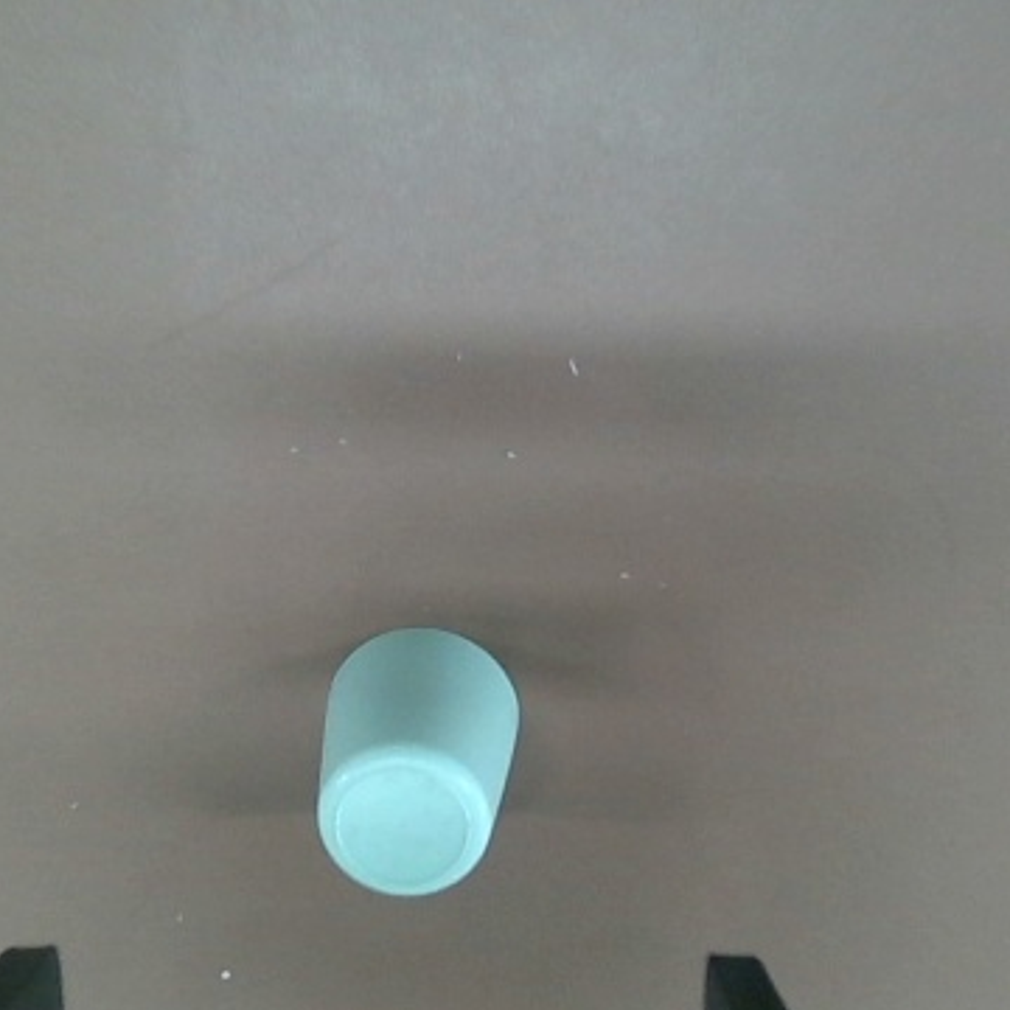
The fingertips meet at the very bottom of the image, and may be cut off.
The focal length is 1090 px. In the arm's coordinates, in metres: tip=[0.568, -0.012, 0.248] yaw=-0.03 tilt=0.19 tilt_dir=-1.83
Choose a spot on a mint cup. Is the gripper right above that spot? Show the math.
Mint cup: pixel (419, 733)
Spot straight below the gripper: (459, 544)
Offset right in the picture ≈ -0.012 m
Offset up in the picture ≈ -0.045 m
Picture right, in the arm's axes = (cos(yaw), sin(yaw)) = (cos(-0.03), sin(-0.03)) = (1.000, -0.030)
Picture up, in the arm's axes = (-sin(yaw), cos(yaw)) = (0.030, 1.000)
Move = offset right × picture right + offset up × picture up = -0.012 × (1.000, -0.030) + (-0.045) × (0.030, 1.000) = (-0.013, -0.045) m
Goal = tip + move = (0.568, -0.012) + (-0.013, -0.045) = (0.555, -0.057) m
Distance to move = √((-0.013)² + (-0.045)²) = 0.047 m
Lined up (within 0.02 m)? 0.047 ≥ 0.02, so no
